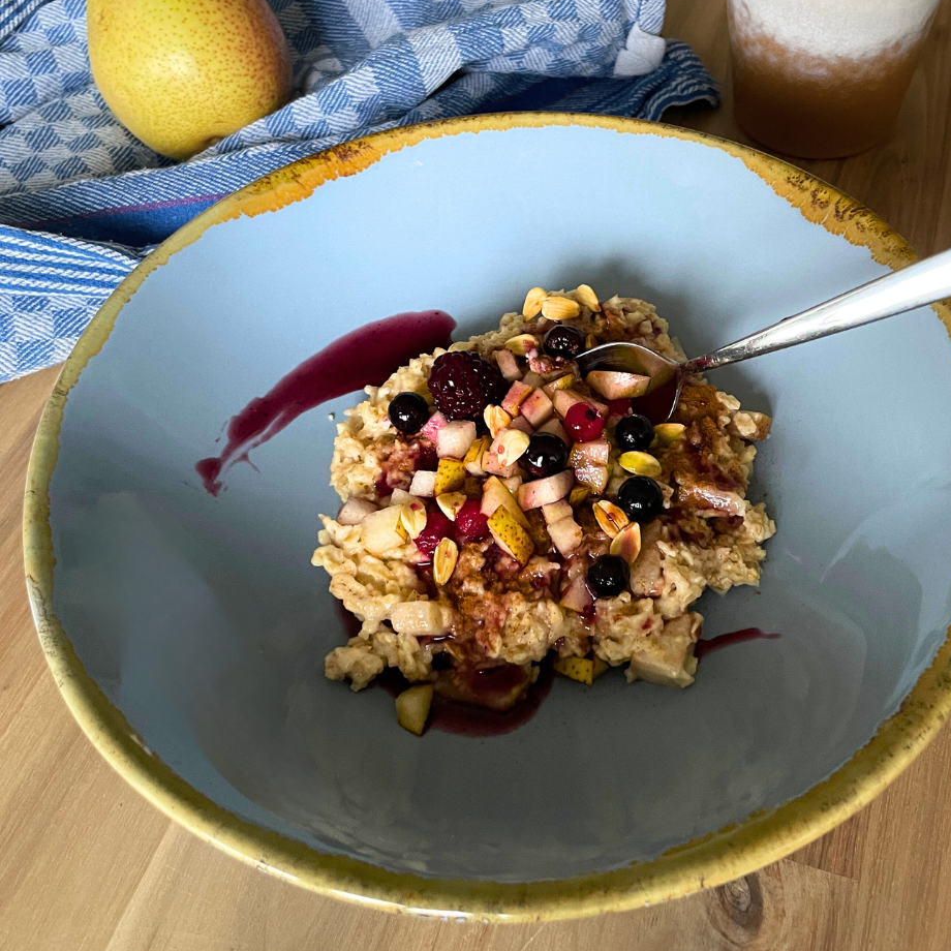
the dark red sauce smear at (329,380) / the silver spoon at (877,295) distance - 16.9 cm
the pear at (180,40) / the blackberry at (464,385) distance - 17.3 cm
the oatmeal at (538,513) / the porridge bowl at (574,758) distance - 6.9 cm
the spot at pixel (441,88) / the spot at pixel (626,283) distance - 12.7 cm
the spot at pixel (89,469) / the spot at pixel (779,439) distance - 19.5 cm
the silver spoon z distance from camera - 34.1 cm
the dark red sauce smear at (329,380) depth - 40.5 cm
